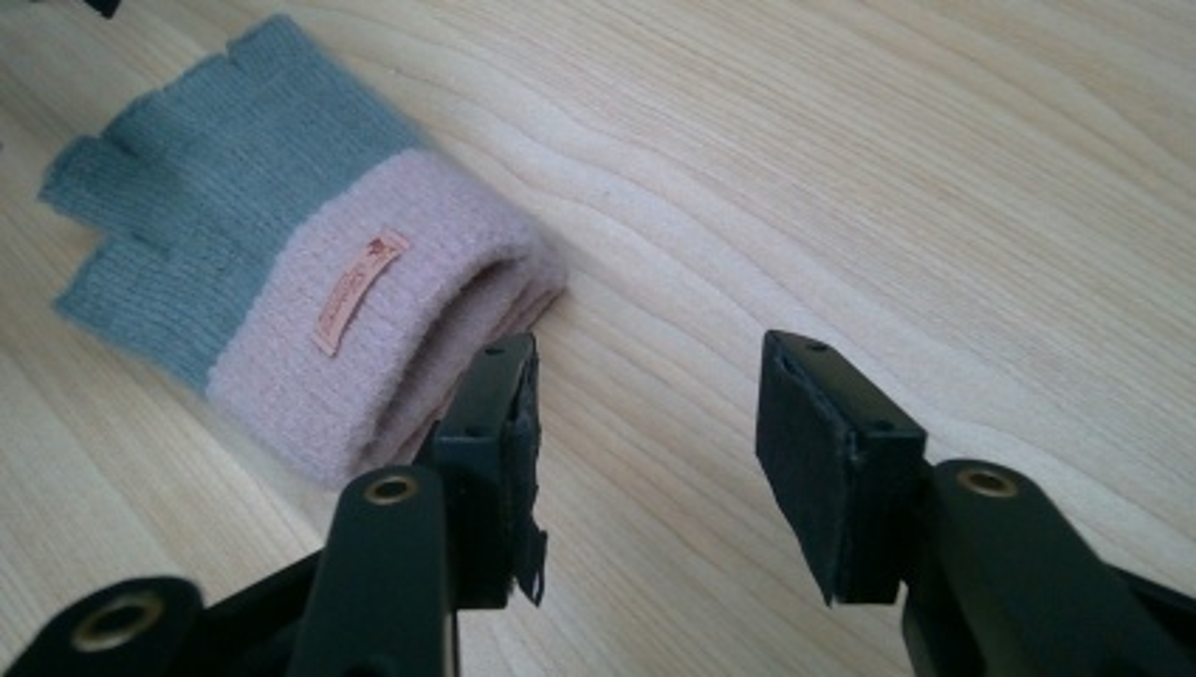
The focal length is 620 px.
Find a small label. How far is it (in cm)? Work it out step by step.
Pixel: (387, 246)
Endpoints: (318, 343), (394, 231)
Size in pixels = sqrt((394 - 318)^2 + (343 - 231)^2) = 135 px
Physical size ≈ 3.1 cm
Depth = focal length * physical size / size in pixels = 620 * 3.1 / 135 = 14.2 cm
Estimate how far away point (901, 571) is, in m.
0.075
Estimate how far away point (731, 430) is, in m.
0.161
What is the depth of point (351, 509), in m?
0.065
